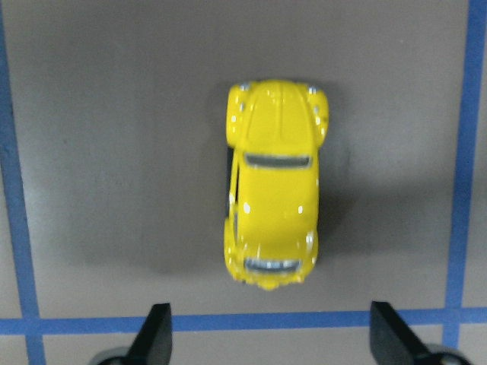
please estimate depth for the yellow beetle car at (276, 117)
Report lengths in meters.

0.159 m

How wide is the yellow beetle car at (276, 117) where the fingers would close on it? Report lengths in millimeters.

43 mm

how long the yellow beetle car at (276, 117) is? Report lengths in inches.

3.9 in

